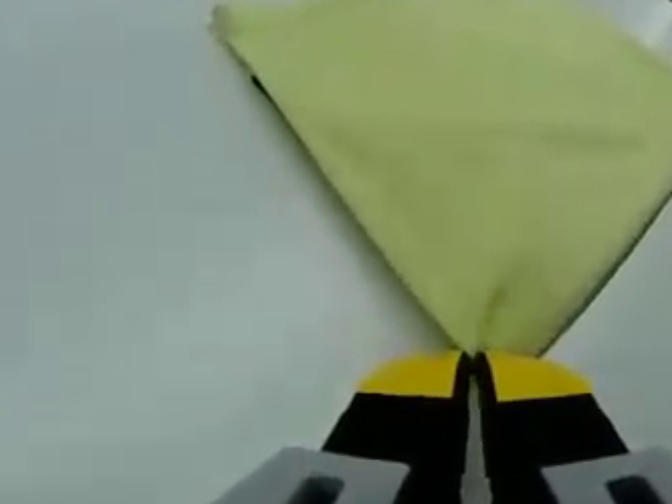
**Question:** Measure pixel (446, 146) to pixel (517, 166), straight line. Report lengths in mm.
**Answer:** It comes to 35 millimetres.

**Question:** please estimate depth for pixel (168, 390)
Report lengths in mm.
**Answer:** About 117 millimetres.

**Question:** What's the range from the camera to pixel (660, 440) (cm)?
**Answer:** Somewhere near 11.6 centimetres.

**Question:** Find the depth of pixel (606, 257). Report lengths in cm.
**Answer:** 15.9 centimetres or so.

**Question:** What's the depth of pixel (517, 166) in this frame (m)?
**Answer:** Roughly 0.178 metres from the viewpoint.

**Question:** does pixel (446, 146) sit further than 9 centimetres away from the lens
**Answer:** Yes

